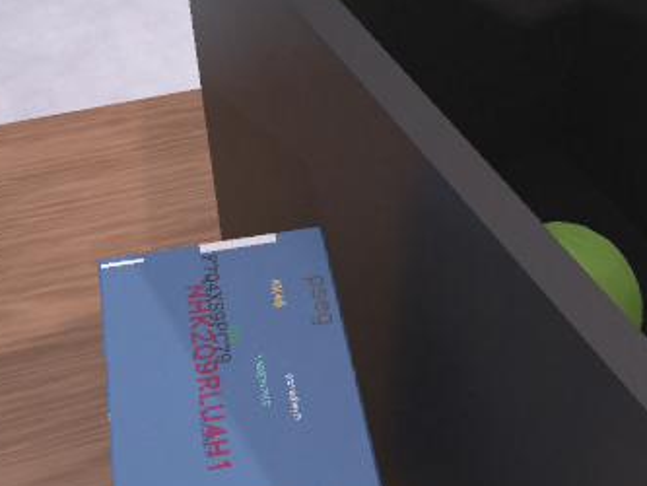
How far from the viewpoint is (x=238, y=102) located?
40.4 centimetres

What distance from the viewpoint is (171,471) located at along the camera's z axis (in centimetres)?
27.9

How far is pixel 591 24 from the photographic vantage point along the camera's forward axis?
508mm

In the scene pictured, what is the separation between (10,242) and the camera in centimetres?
54.9

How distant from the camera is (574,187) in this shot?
56.1cm

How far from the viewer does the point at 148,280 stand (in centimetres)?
31.6
